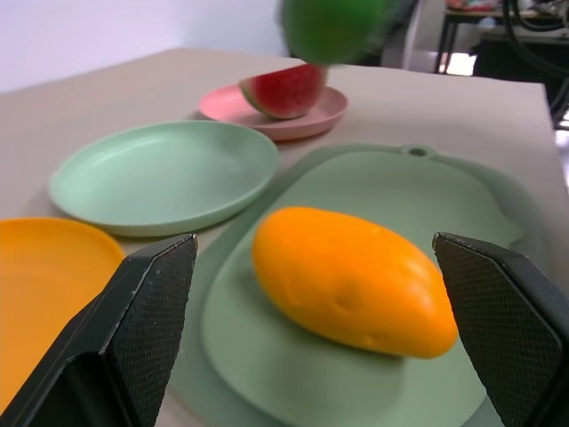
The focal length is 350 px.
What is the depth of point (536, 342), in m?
0.061
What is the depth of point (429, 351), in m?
0.144
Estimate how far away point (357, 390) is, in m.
0.155
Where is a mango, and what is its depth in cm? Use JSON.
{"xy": [355, 278], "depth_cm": 14.8}
